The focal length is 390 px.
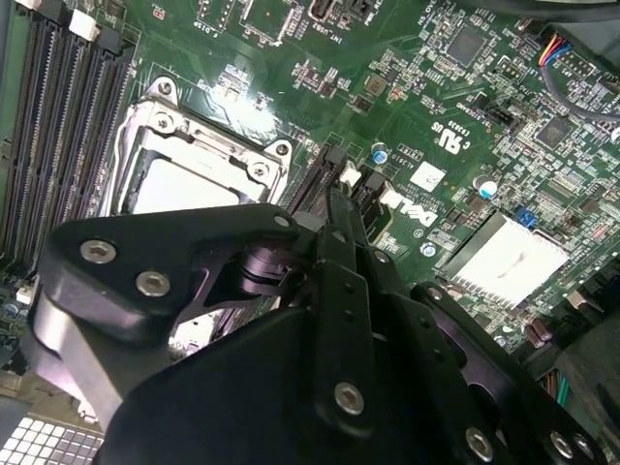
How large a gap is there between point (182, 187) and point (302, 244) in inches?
3.27

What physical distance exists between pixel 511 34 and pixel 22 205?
0.787 feet

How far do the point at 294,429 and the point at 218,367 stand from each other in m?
0.017

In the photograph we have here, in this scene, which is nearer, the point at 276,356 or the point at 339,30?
the point at 276,356

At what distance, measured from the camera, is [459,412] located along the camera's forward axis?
0.072m

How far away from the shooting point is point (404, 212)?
0.193m

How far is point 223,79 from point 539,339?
0.223 metres

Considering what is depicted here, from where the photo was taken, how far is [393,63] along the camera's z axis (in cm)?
15.6

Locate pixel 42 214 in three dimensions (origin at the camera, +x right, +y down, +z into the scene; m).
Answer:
(-0.138, -0.008, 0.197)

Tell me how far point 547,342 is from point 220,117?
22.3 cm

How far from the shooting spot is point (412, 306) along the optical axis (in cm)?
10.3

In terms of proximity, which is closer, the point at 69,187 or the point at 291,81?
the point at 291,81

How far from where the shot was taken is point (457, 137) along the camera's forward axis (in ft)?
0.565

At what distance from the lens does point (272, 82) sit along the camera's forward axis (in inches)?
6.33

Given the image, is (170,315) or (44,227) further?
(44,227)

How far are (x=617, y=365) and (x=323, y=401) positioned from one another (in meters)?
0.192

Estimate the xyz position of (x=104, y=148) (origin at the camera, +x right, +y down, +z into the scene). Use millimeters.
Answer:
(-94, -37, 175)

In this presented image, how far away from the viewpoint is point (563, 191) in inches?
7.30

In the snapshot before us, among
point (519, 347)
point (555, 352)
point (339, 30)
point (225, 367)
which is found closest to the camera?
point (225, 367)

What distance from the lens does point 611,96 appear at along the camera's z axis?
0.162 m

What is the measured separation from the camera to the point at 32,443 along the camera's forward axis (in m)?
0.220

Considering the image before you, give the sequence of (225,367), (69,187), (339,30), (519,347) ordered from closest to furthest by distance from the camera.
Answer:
(225,367)
(339,30)
(69,187)
(519,347)

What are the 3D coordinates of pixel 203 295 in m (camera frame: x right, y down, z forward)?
(-0.027, 0.017, 0.099)
